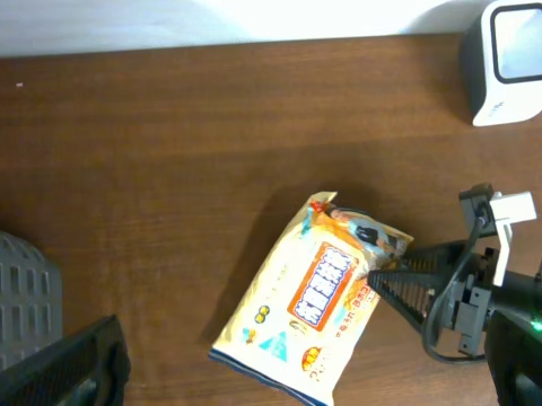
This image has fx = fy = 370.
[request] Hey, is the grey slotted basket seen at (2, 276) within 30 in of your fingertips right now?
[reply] yep
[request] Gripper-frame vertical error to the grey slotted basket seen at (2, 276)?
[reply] down 4.6 in
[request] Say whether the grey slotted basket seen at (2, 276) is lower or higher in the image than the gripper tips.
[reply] higher
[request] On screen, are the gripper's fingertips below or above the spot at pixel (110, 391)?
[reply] above
